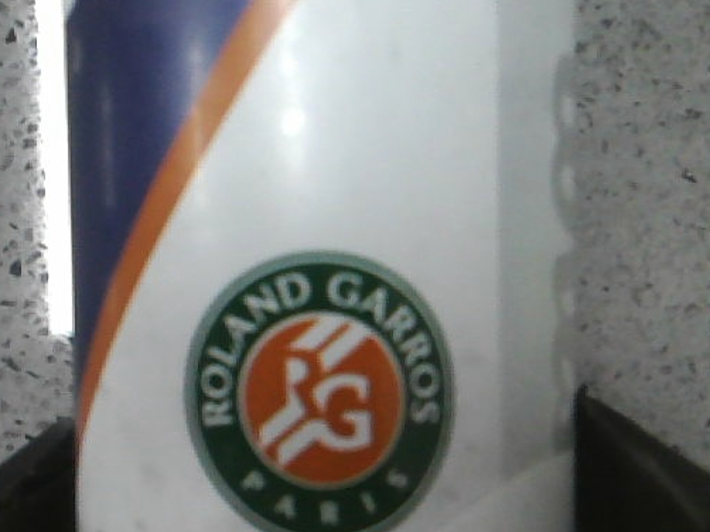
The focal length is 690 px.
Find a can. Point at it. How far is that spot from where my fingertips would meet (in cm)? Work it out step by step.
Where the fingertips would meet: pixel (334, 459), depth ≈ 11.7 cm
Can: pixel (318, 234), depth ≈ 7.3 cm
Ahead = object depth − fingertip depth = 7.3 − 11.7 = -4.4 cm
Right of the fingertips ≈ -0.3 cm
Down from the fingertips ≈ -3.5 cm
Distance = √(ahead² + right² + down²) = √((-4.4)² + (-0.3)² + (-3.5)²) = 5.6 cm
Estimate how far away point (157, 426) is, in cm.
7.6
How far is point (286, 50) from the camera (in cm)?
7.2
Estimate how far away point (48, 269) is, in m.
0.136
